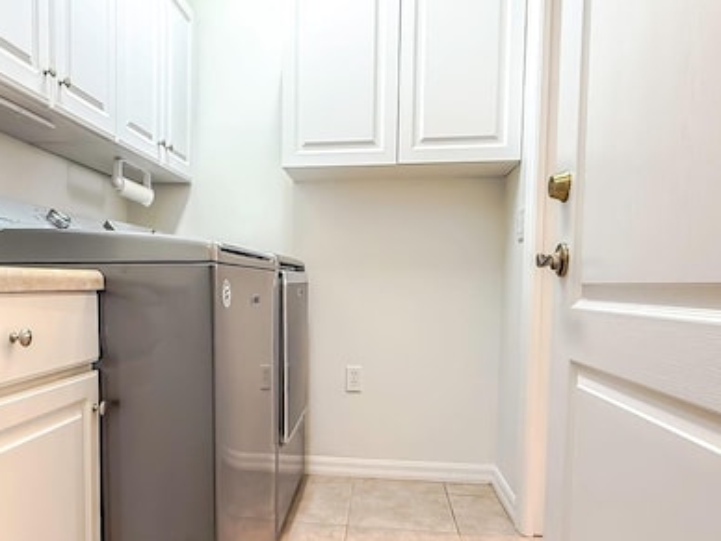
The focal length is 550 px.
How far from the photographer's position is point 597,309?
3.16ft

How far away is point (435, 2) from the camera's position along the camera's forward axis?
2176 millimetres

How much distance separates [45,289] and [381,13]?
1.77m

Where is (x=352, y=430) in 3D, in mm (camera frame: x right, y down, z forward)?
(-47, 738, 2463)

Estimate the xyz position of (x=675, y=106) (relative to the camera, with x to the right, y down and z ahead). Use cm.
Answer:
(39, -20, 77)

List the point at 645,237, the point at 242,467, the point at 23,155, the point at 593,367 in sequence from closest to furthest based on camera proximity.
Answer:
1. the point at 645,237
2. the point at 593,367
3. the point at 242,467
4. the point at 23,155

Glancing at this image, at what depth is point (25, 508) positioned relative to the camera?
767 millimetres

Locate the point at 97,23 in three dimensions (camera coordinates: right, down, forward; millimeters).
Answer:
(-823, -763, 1686)

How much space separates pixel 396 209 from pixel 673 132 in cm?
173

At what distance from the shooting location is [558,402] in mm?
1116

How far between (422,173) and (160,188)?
3.92ft

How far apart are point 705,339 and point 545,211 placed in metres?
1.27

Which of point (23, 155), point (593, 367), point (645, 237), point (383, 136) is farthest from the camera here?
point (383, 136)

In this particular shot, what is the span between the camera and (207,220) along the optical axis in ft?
8.19

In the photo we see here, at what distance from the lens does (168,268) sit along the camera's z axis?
103 centimetres

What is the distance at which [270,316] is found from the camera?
1.53 m

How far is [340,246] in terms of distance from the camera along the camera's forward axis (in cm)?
249

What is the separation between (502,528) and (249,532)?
107cm

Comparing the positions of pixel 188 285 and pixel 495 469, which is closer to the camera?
pixel 188 285

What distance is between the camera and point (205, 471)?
1.02m

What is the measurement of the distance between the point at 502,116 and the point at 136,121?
133cm

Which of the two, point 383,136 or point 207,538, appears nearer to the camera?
point 207,538

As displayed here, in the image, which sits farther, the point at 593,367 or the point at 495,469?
the point at 495,469
